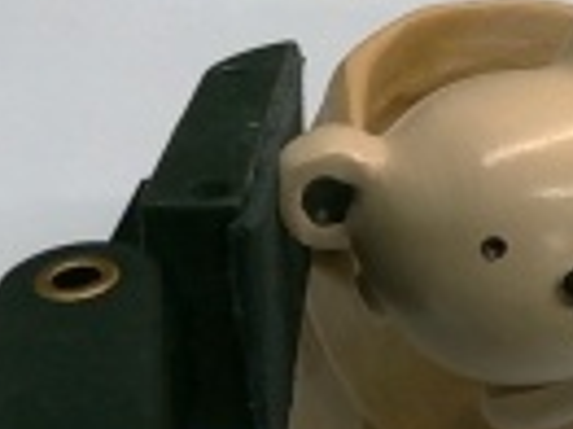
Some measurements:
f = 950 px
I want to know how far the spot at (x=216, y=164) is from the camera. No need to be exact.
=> 0.08 m
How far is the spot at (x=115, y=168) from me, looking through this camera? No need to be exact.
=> 0.21 m
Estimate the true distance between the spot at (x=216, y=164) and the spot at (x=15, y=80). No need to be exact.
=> 0.15 m
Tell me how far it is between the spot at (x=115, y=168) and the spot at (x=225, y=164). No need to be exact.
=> 0.13 m
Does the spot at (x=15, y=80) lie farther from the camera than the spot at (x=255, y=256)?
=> yes
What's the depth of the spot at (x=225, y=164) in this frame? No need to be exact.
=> 0.08 m
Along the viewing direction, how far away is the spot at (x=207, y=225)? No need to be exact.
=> 0.08 m
